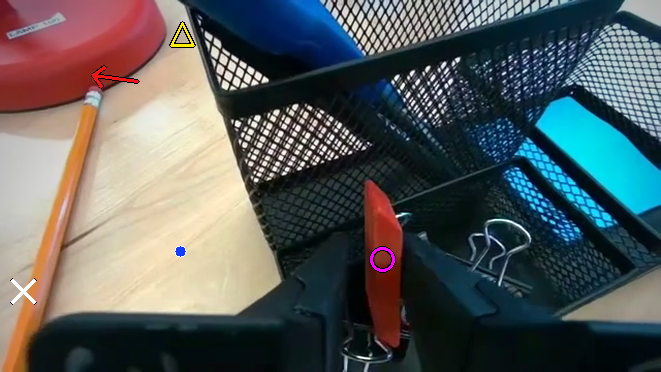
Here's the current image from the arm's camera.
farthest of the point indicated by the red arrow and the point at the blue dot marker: The point indicated by the red arrow
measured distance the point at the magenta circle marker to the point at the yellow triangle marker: 259 mm
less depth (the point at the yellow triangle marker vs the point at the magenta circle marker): The point at the magenta circle marker
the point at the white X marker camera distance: 139 mm
